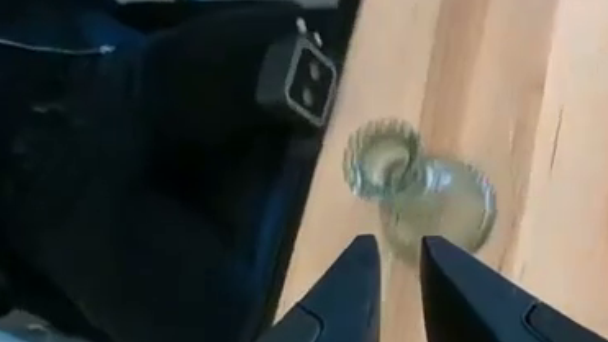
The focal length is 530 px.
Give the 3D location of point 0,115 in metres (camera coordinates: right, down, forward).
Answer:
(-0.374, -0.069, 0.700)

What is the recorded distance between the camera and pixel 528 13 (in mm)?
324

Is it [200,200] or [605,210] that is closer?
[605,210]

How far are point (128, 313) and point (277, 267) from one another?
14.45 inches

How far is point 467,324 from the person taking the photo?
0.074 m

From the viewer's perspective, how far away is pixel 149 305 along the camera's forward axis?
0.640 m

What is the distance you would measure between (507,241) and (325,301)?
0.780 feet

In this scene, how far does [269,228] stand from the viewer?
14.57 inches

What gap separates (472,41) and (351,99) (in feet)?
0.296

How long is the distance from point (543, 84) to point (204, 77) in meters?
0.456

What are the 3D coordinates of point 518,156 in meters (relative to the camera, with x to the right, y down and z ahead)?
(0.125, -0.009, 0.298)

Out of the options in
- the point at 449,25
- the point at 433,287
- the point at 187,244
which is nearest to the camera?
the point at 433,287

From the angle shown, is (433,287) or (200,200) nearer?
(433,287)

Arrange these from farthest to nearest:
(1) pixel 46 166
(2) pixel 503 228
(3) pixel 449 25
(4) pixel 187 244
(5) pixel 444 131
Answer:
1. (1) pixel 46 166
2. (4) pixel 187 244
3. (3) pixel 449 25
4. (5) pixel 444 131
5. (2) pixel 503 228

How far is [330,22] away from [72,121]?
0.431 metres

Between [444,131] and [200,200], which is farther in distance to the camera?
[200,200]

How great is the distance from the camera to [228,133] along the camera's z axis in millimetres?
666

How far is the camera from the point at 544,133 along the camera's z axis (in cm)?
29.4

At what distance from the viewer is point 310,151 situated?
1.218 feet

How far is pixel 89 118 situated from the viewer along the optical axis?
70.4cm

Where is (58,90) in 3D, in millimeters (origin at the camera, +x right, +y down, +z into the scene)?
(-311, -102, 713)

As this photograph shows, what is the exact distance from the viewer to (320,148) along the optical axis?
0.370 m

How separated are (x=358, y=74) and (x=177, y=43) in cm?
40.3
